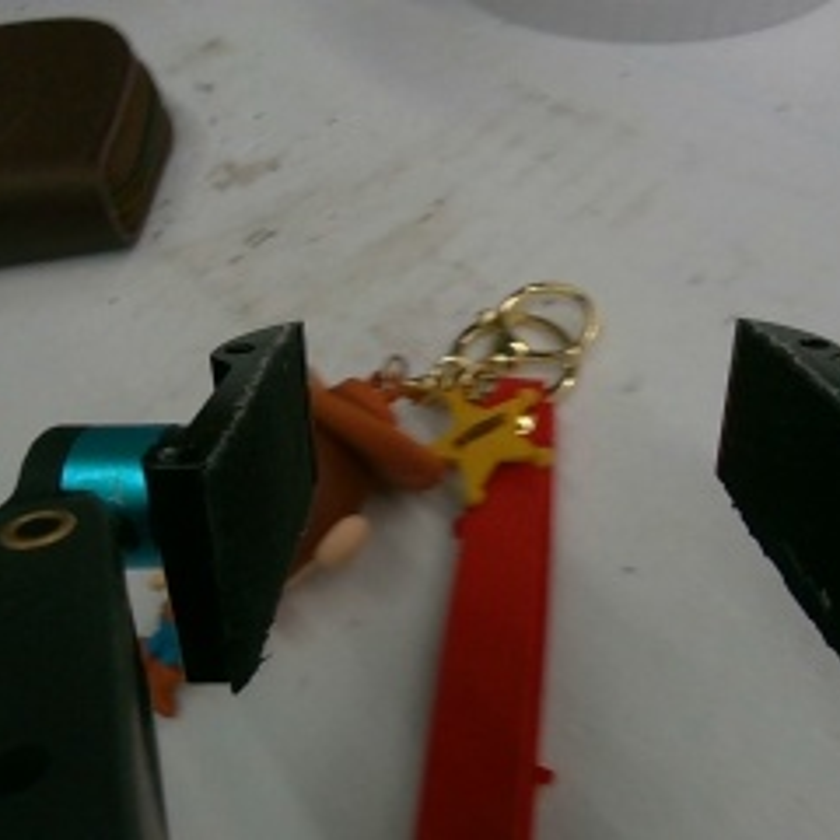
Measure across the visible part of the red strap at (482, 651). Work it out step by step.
Physical size ≈ 1.8 cm
Endpoints: (447, 647), (545, 660)
Size in the image = √((545 − 447)² + (660 − 647)²) = 99 px
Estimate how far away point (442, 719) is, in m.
0.130
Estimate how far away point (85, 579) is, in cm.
6.4
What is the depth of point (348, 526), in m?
0.151
